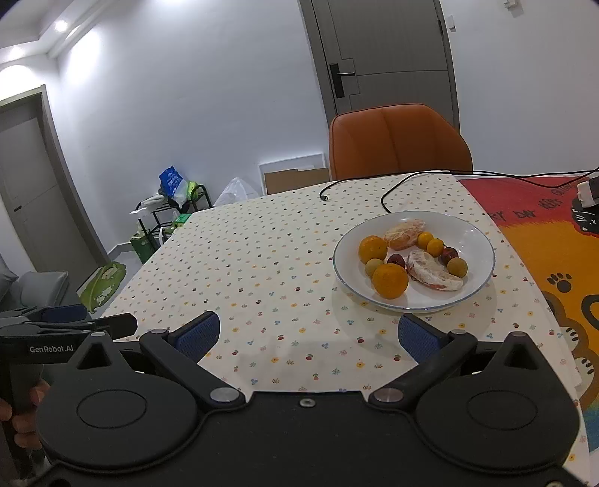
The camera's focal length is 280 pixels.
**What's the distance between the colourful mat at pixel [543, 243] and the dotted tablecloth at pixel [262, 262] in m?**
0.465 meters

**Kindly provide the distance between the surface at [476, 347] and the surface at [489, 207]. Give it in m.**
0.481 meters

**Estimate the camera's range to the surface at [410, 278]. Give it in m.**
0.333 meters

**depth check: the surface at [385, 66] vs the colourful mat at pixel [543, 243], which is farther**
the surface at [385, 66]

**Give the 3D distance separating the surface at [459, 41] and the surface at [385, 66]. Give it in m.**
0.515 meters

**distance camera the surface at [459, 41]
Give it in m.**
1.100 meters

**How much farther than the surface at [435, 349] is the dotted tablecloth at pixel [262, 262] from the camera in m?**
0.362 meters

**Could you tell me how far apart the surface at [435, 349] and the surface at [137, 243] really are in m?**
2.466 meters

